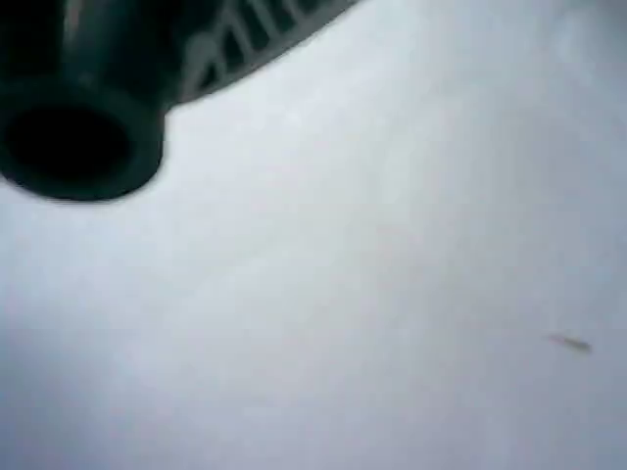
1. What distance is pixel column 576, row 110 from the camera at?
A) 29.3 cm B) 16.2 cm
B) 16.2 cm
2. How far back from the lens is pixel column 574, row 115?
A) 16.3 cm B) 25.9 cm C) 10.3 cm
A) 16.3 cm
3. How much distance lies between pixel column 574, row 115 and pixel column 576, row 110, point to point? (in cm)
0.2 cm
